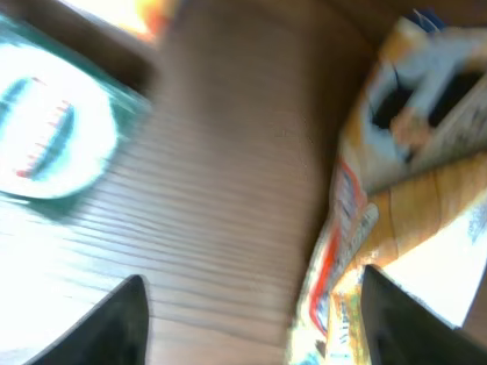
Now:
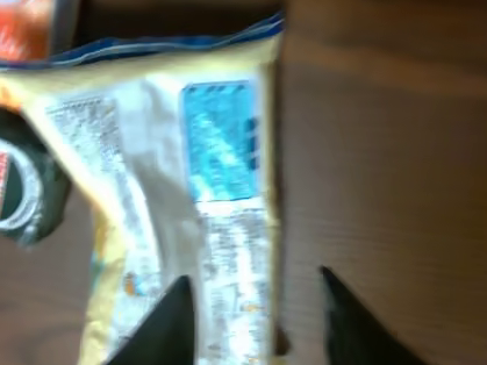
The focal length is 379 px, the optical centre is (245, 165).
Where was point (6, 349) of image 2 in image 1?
out of view
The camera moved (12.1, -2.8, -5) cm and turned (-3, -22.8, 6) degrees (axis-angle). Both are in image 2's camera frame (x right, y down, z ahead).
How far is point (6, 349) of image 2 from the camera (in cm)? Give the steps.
In image 1: out of view, so can't triangulate
Depth ~ 28.2 cm
